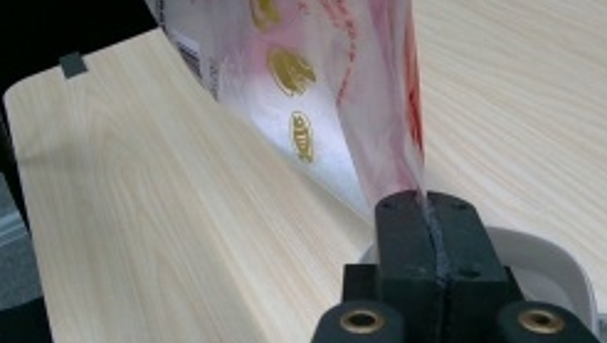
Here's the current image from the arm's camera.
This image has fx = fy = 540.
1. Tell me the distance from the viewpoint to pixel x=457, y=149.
The camera is 13.9 in from pixel x=457, y=149.
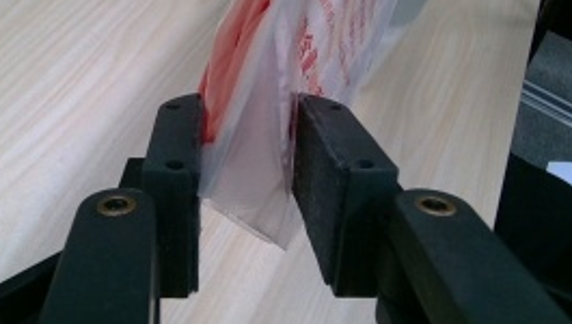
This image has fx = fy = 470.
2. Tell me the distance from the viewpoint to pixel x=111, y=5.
The camera is 12.3 in from pixel x=111, y=5.
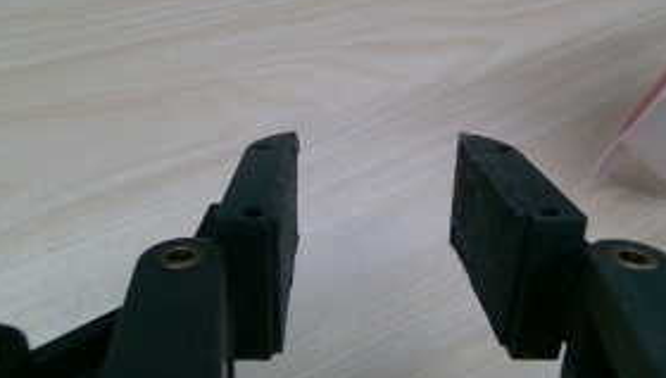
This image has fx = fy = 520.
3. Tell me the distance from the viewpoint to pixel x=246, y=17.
The camera is 8.7 in from pixel x=246, y=17.
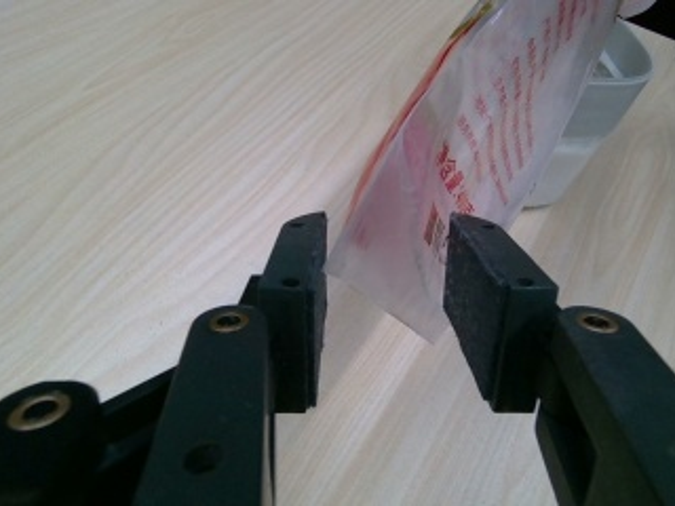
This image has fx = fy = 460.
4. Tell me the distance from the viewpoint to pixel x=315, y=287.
The camera is 3.4 in from pixel x=315, y=287.
